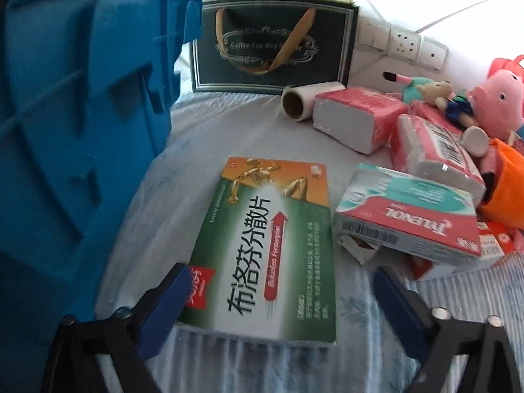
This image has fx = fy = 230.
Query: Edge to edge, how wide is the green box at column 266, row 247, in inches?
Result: Around 3.3 in across.
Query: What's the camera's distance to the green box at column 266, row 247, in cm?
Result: 13.3 cm, roughly.
